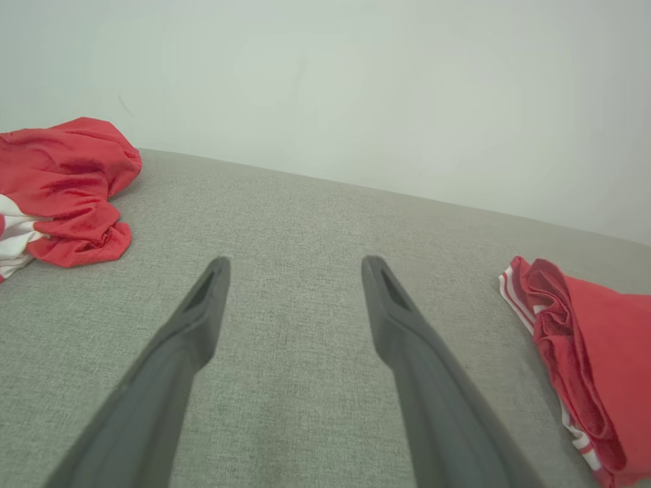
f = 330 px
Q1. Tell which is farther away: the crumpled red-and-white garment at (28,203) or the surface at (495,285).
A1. The surface at (495,285)

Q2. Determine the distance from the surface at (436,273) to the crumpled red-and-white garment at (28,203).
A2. 355 mm

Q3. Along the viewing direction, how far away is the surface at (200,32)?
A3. 530 mm

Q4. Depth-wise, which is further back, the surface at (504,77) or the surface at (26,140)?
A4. The surface at (504,77)

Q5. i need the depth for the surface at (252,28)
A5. 536 mm

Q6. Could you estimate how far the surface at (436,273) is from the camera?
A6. 322 mm

